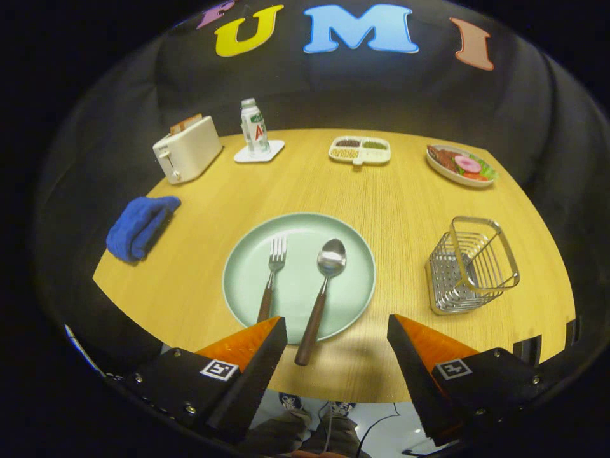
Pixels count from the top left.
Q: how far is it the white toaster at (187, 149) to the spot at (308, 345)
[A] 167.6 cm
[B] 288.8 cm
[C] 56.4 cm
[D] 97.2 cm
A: [C]
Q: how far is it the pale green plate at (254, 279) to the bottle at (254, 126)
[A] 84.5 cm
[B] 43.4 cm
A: [B]
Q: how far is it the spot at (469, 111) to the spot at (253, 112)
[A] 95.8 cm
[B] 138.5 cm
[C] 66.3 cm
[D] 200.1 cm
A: [C]
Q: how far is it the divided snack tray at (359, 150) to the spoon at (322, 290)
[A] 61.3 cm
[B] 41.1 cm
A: [B]
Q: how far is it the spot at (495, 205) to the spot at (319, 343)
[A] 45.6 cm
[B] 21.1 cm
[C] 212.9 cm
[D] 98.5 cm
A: [A]
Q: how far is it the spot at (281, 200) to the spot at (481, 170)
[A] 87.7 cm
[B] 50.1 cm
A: [B]
